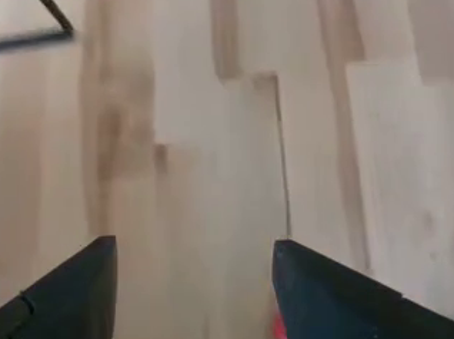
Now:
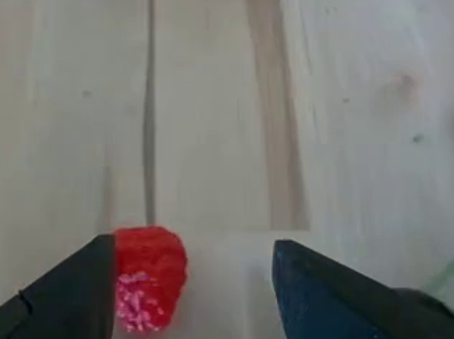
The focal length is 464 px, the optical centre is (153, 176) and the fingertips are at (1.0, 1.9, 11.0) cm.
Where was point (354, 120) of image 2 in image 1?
[400, 242]
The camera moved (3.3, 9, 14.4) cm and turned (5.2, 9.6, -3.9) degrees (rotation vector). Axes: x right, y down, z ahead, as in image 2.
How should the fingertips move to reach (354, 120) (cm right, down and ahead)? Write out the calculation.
Same point in image 1: (400, 242)
Lens distortion: small
Without the rotation = (400, 242) rotated by (-5.2, -9.6, 3.9) degrees = (305, 293)
Shift in y = 293 - 120 = 173 px
Pixels from centre = 293 - 176 = 117 px
Depth = (focal length * move down - pixels from centre * move ahead) / shift = (464 * 9 - 117 * 14.4) / 173 = (4176 - 1684.8) / 173 = 2491.2 / 173 = 14.4 cm
Right of the camera = (x - centre x) * depth / focal length = (354 - 153) * 14.4 / 464 = 6.2 cm
Down from the camera = (y - centre y) * depth / focal length = (120 - 176) * 14.4 / 464 = -1.7 cm
From the fingertips = (right, down, depth) - fingertips = (6.2, -1.7, 14.4) - (1.0, 1.9, 11.0) = (5.2, -3.6, 3.4) cm
Between the fingers? no
